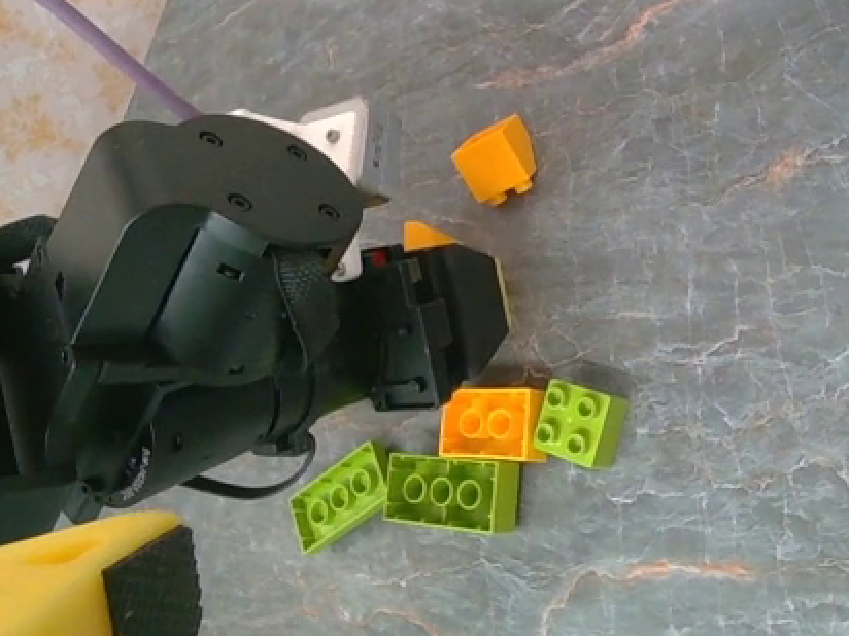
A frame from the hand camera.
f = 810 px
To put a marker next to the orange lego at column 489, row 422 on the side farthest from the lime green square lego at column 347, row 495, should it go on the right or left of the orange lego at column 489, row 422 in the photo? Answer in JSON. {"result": "right"}
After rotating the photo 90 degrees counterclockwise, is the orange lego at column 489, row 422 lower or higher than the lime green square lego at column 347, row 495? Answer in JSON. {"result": "higher"}
